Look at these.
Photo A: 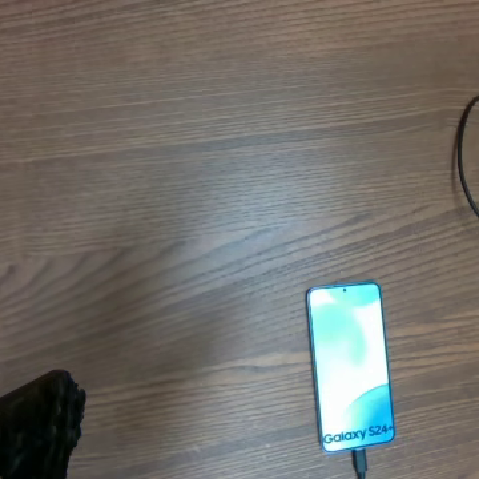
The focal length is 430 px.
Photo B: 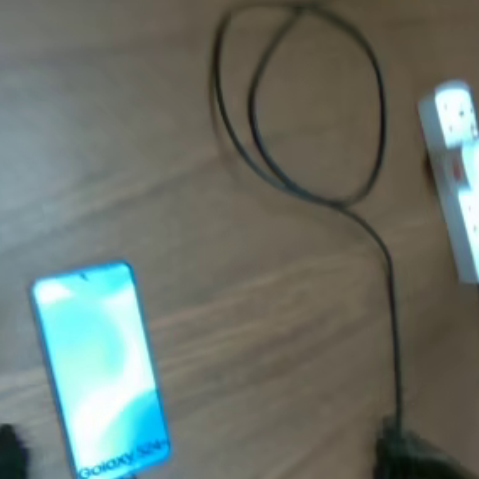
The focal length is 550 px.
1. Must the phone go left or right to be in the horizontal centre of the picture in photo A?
Left
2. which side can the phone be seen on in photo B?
Left
